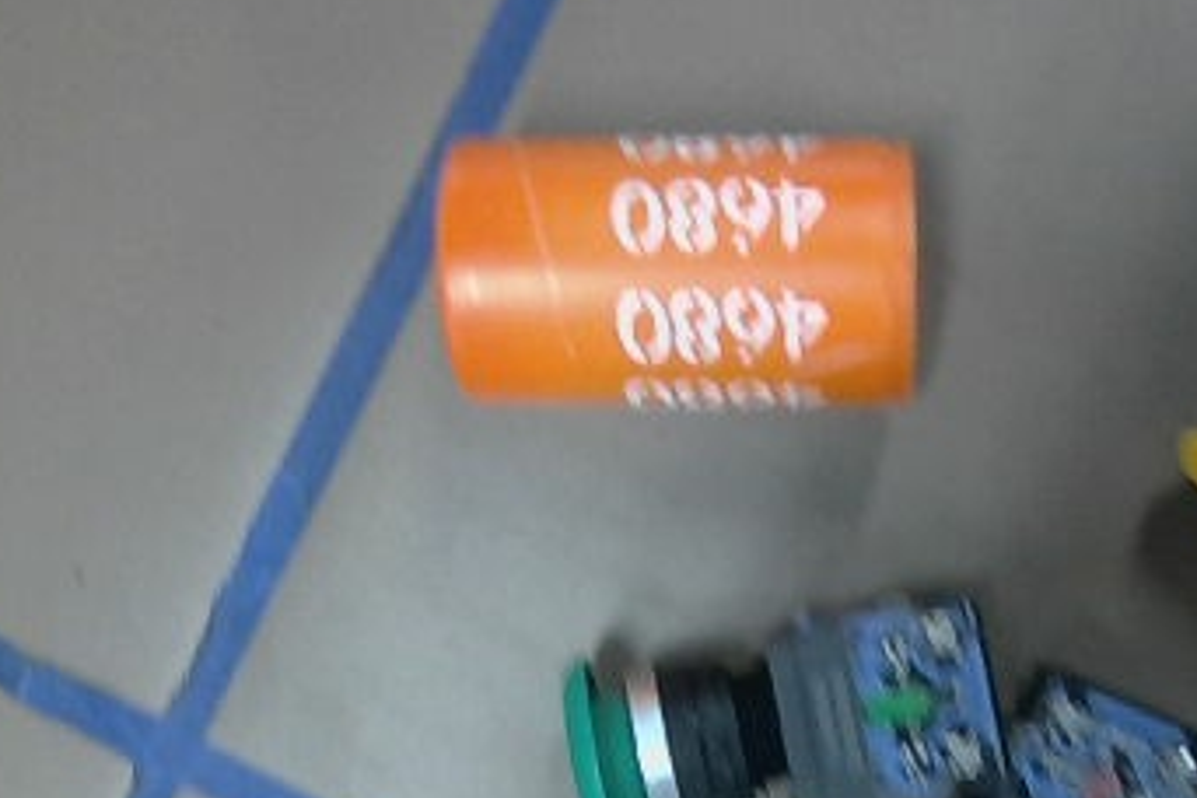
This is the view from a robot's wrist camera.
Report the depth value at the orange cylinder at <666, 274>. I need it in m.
That's 0.270 m.
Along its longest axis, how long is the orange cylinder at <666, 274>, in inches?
3.1 in or so.
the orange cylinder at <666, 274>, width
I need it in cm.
Roughly 4.6 cm.
